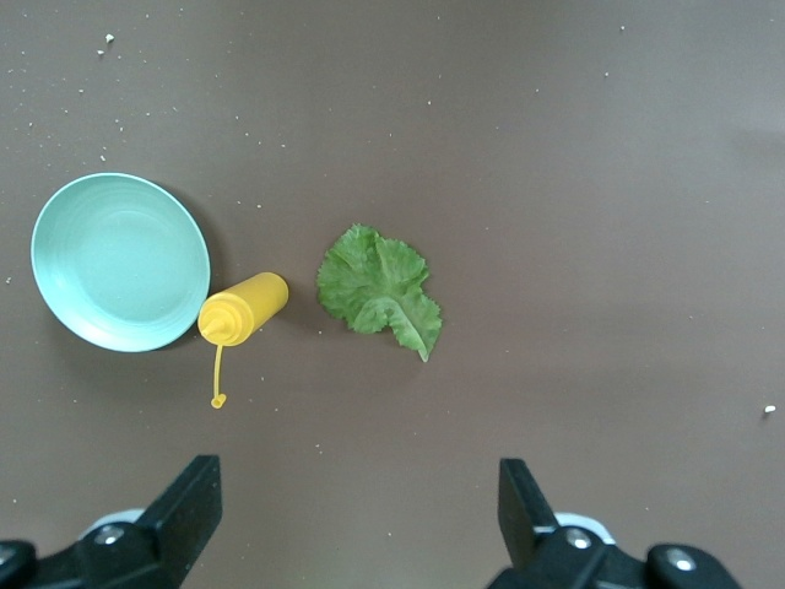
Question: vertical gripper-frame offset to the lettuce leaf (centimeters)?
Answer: up 4

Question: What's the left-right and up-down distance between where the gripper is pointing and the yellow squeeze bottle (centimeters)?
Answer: left 12 / up 2

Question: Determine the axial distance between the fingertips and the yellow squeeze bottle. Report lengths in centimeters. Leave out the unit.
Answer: 24

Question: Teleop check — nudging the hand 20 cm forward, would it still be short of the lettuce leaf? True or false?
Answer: True.

